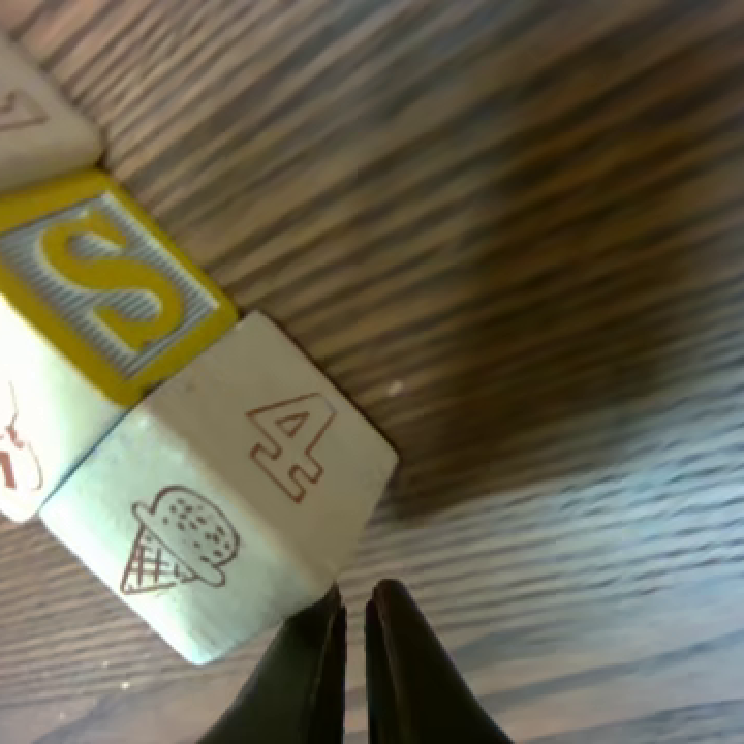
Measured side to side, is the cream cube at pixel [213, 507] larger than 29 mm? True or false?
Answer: True
